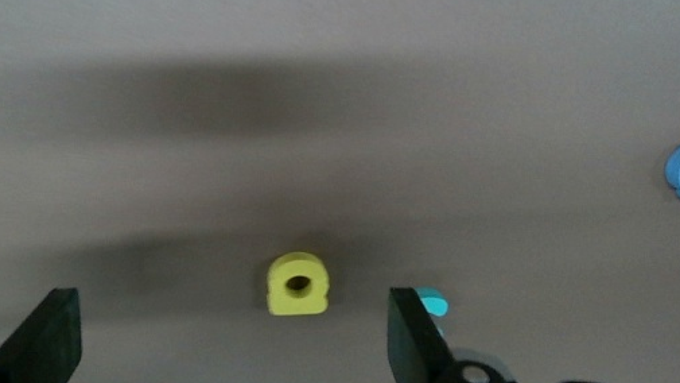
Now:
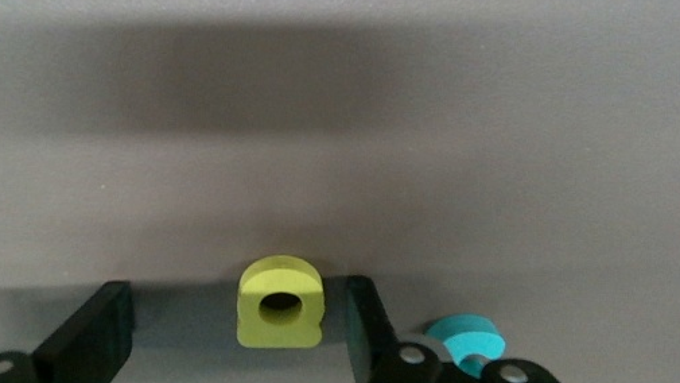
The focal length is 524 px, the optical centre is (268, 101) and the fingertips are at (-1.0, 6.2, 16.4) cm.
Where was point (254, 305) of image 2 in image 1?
[280, 286]
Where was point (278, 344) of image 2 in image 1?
[297, 312]
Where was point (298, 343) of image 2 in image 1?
[311, 310]
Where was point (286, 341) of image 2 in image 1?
[302, 310]
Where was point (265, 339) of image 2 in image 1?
[289, 309]
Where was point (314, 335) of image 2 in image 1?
[322, 304]
